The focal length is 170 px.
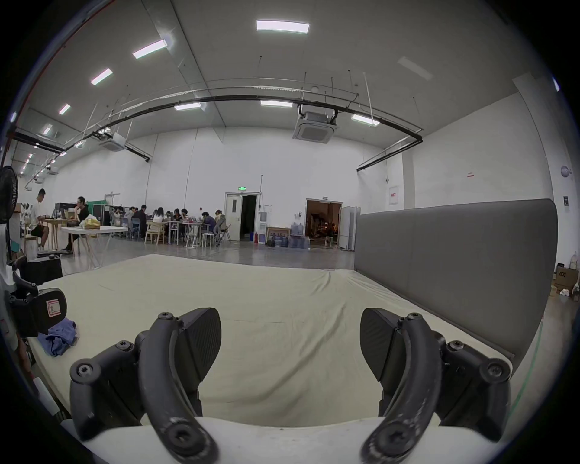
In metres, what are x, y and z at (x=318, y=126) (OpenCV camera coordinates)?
(0.816, -3.086, 4.339)

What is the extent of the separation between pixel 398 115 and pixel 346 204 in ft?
14.551

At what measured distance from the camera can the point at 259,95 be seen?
438.7 cm

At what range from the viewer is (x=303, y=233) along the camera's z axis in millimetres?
7539

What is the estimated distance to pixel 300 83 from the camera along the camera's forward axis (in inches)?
164.81

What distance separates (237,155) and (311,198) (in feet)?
12.817

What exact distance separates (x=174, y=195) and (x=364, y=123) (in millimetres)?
8888

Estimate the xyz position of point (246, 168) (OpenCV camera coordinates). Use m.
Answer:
(-1.955, -2.827, 7.134)

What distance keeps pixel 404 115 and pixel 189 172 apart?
9.225 metres

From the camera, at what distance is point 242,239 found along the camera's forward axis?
783.4cm

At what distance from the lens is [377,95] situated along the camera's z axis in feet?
12.622

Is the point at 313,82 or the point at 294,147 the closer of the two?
the point at 313,82

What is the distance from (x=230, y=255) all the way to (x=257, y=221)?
108.08 inches

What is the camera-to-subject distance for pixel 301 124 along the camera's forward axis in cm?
434.0

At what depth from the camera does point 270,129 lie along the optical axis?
7.046m

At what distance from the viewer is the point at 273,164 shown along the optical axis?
284.51 inches

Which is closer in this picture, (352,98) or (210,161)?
(352,98)

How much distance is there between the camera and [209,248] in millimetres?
5342

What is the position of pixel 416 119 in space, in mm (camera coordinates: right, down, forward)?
(4668, -4167, 4271)

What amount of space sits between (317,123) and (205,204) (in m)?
5.642

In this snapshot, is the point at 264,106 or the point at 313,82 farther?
the point at 264,106
